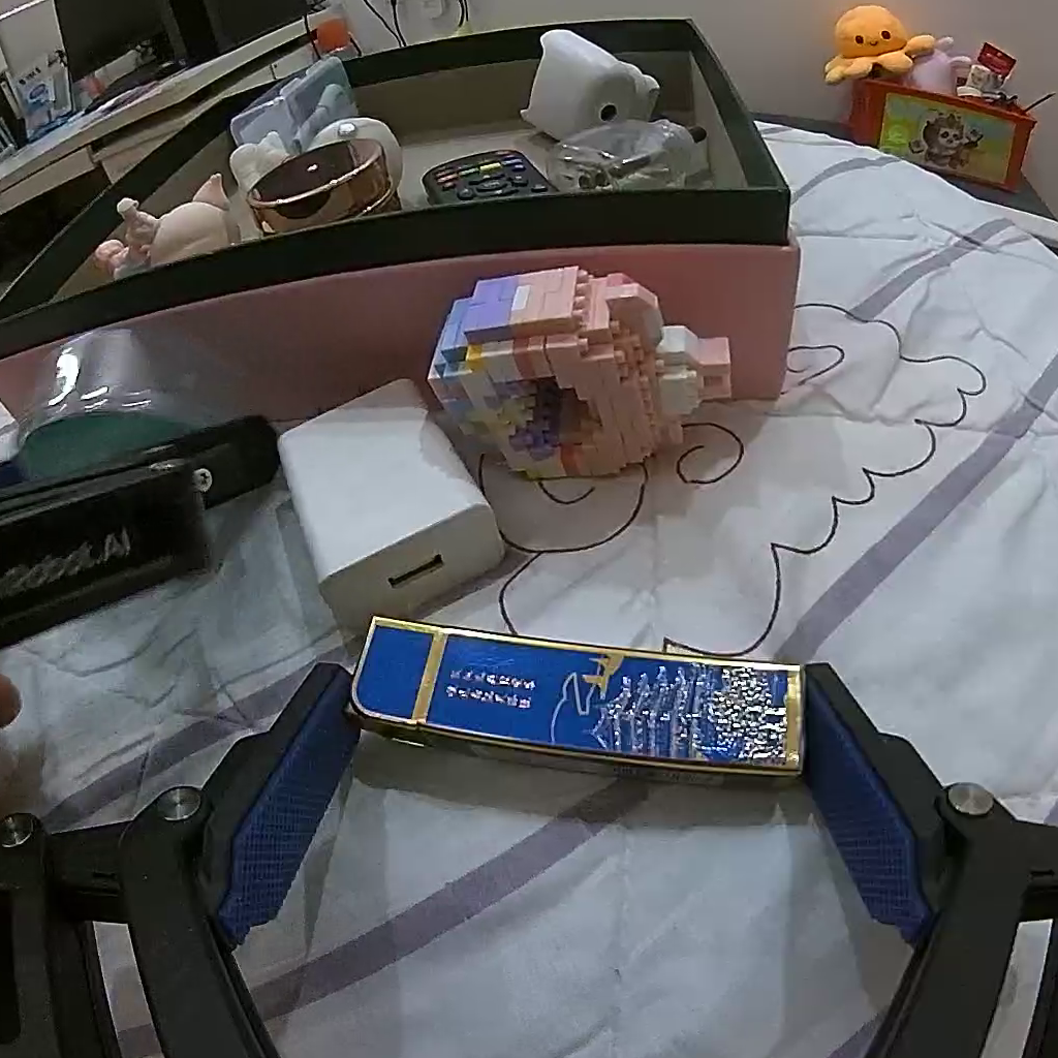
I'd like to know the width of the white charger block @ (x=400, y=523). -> ~3.7 cm
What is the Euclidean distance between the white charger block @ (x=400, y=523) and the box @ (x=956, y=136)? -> ~117.6 cm
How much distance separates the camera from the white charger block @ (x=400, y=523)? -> ~12.5 cm
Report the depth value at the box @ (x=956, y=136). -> ~81.2 cm
